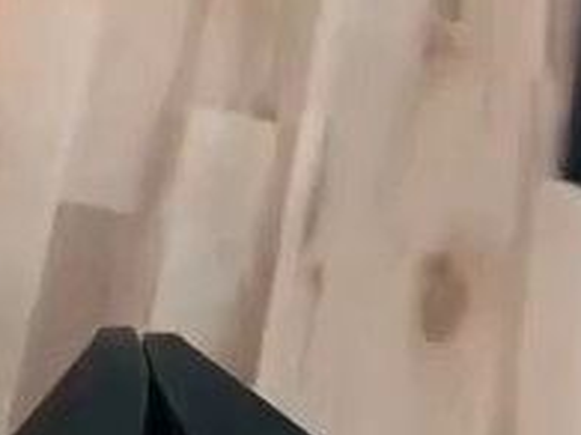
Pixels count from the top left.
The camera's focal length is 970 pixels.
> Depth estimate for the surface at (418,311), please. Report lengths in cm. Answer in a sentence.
From where the picture was taken, the surface at (418,311) is about 39.7 cm away.
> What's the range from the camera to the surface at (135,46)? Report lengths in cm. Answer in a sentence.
The estimated depth of the surface at (135,46) from the camera is 39.7 cm.
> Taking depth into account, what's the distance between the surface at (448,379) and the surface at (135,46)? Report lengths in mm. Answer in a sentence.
The surface at (448,379) and the surface at (135,46) are 180 mm apart.
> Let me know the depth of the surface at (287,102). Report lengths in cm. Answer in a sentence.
The surface at (287,102) has a depth from the camera of 40.5 cm.
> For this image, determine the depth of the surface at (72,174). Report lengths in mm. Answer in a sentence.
The surface at (72,174) lies at roughly 378 mm from the camera.
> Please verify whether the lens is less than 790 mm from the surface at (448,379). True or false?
True.
